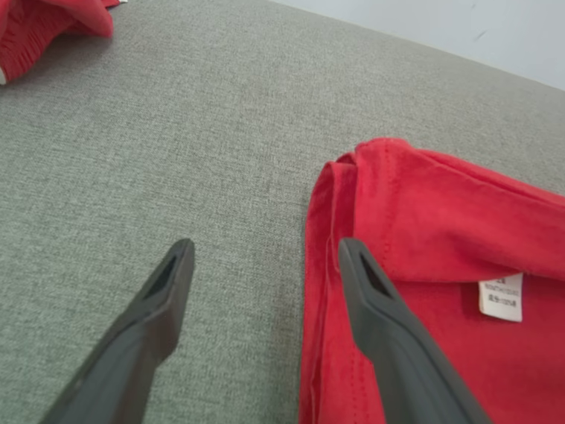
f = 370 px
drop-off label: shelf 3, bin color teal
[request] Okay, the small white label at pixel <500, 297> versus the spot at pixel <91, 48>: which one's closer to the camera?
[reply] the small white label at pixel <500, 297>
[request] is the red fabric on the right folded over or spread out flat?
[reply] it's folded over on itself.
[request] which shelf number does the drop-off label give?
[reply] the label says shelf 3.
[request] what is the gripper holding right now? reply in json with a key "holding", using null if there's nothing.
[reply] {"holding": null}
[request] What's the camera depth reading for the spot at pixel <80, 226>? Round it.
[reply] 13 centimetres
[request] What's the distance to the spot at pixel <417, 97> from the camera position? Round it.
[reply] 26 centimetres
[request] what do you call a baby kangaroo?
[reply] a joey
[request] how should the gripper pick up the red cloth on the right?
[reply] pinch the raised folded edge gently and lift slowly so the fabric doesn't slip or bunch up.
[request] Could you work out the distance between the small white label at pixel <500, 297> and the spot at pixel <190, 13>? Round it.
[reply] 27 centimetres
